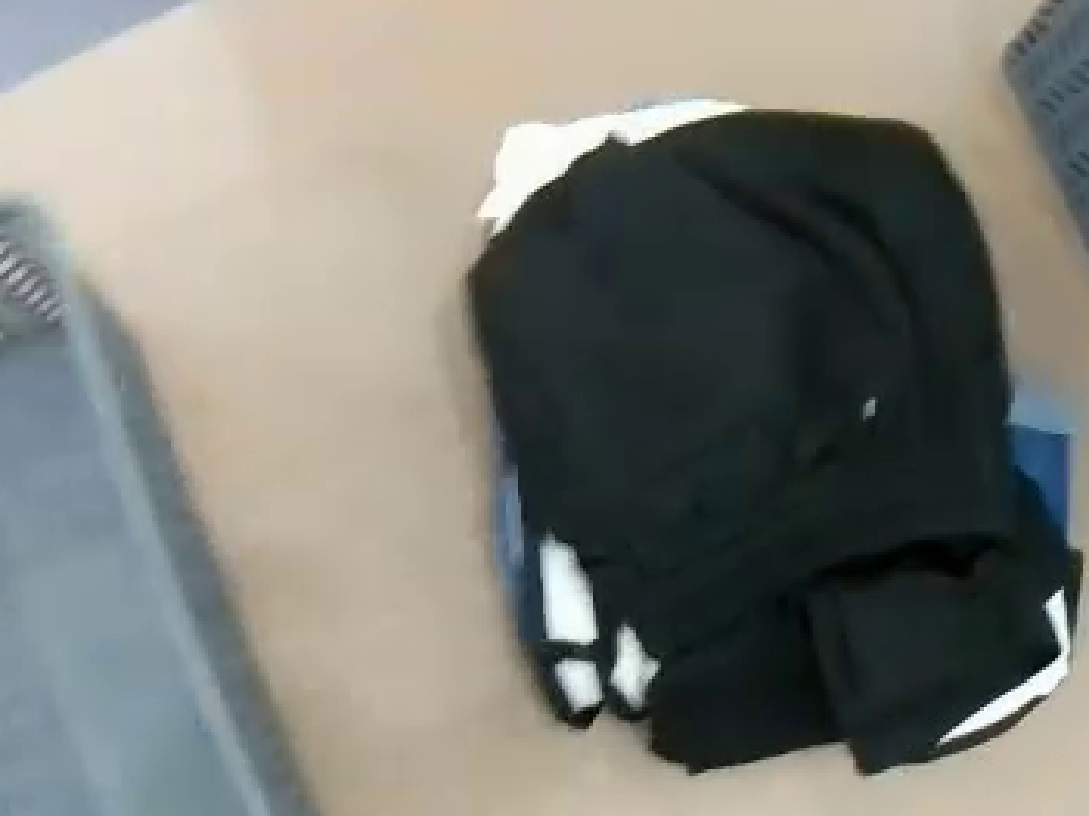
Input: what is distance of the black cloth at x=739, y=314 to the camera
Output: 36.7 centimeters
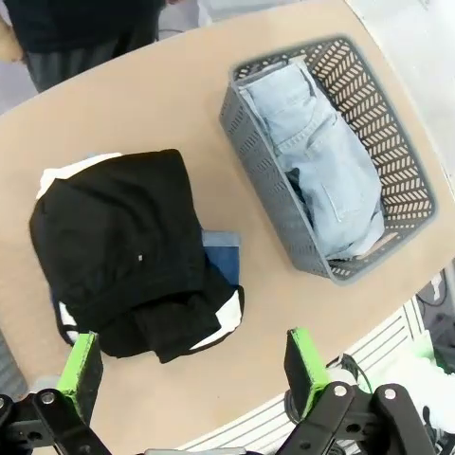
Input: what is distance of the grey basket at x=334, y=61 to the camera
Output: 46.2 centimeters
